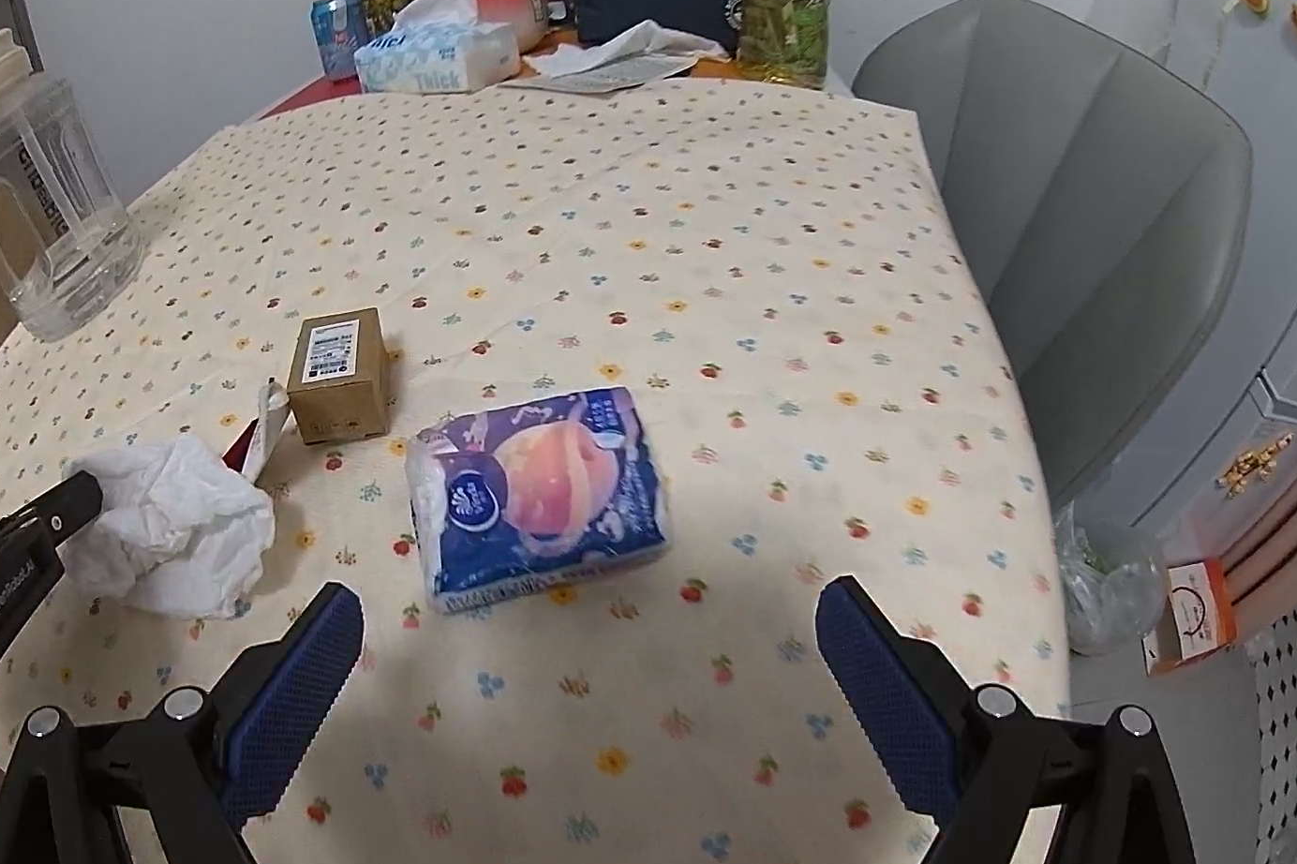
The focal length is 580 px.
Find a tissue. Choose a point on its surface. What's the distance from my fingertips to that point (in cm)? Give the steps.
Where the fingertips would meet: at (591, 577), depth ≈ 12.9 cm
Tissue: at (531, 497), depth ≈ 15.4 cm
Forward = object depth - fingertip depth = 15.4 - 12.9 = 2.5 cm
Right of the fingertips ≈ -1.6 cm
Down from the fingertips ≈ -1.5 cm
Straight-line distance = √(forward² + right² + down²) = √(2.5² + (-1.6)² + (-1.5)²) = 3.3 cm
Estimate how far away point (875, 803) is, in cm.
11.1
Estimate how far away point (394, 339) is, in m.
0.23
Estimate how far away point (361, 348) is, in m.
0.19
